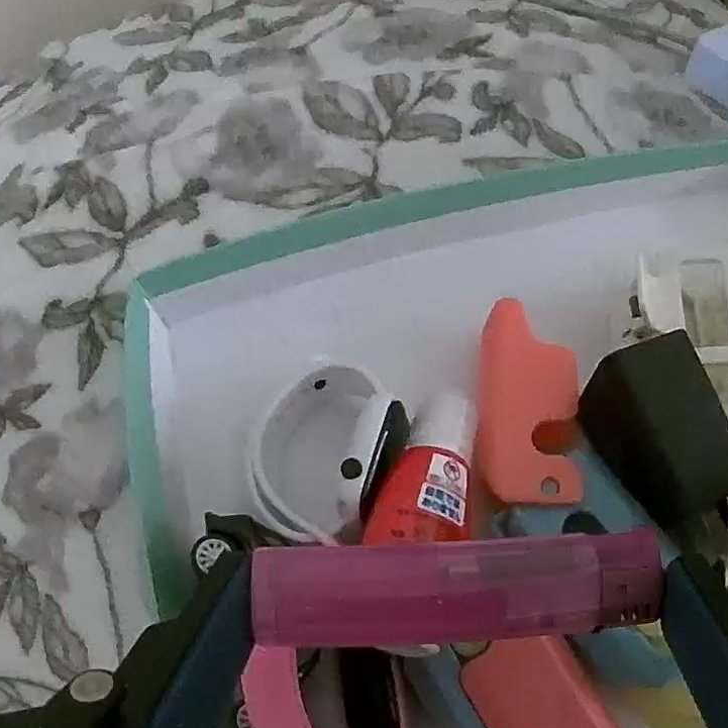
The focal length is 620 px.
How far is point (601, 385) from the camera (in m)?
0.17
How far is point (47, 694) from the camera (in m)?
0.16
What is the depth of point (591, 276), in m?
0.23
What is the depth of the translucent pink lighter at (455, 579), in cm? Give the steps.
True span ≈ 1.9 cm
Edge pixels: (454, 542), (459, 641)
Span in pixels = sqrt((459 - 454)^2 + (641 - 542)^2) = 99 px
Depth = focal length * true span / span in pixels = 620 * 1.9 / 99 = 11.9 cm
